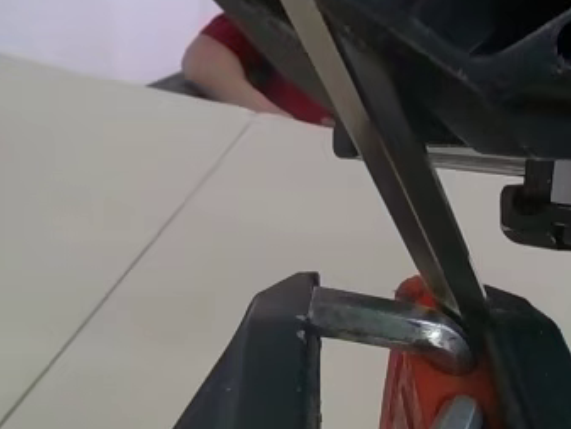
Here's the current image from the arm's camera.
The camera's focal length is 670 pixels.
Query: Tell me how far into the scene the surface at [427, 122] sits, measured from the camera. (Unit: mm) Number only.
Result: 64
Query: How far into the scene is the long shank at [382, 139], counting from the camera, in mm? Number only.
Result: 64
Query: I'd like the distance from the camera to the surface at [271, 4]. (Unit: mm) Number only.
Result: 66
Query: What depth does the camera see the surface at [255, 311] at, in mm? Number only.
Result: 80
Query: Depth estimate for the surface at [258, 423], please. (Unit: mm) Number only.
Result: 64
Query: how far between the surface at [271, 4] and the long shank at [382, 139]
(Unit: mm) Number only.
Result: 17
